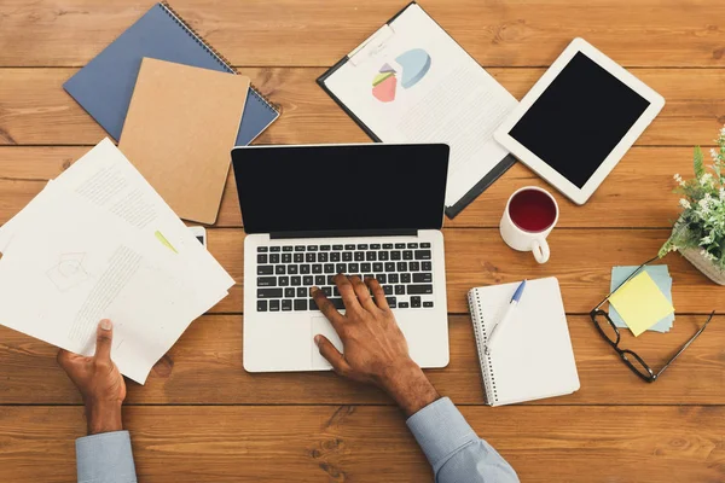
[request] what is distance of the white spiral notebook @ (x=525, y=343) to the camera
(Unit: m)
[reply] I'd say 1.57 m.
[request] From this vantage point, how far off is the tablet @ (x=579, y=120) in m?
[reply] 1.65 m, roughly.
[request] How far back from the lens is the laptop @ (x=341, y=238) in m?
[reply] It's 1.61 m away.
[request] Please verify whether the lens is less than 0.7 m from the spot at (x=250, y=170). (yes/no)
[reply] no
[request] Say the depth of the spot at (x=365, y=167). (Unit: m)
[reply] It's about 1.52 m away.
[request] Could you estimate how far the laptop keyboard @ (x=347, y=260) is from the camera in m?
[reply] About 1.60 m.
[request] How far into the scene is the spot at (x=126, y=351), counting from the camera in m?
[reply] It's about 1.55 m away.
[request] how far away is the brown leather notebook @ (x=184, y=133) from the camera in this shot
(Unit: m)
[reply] Around 1.66 m.
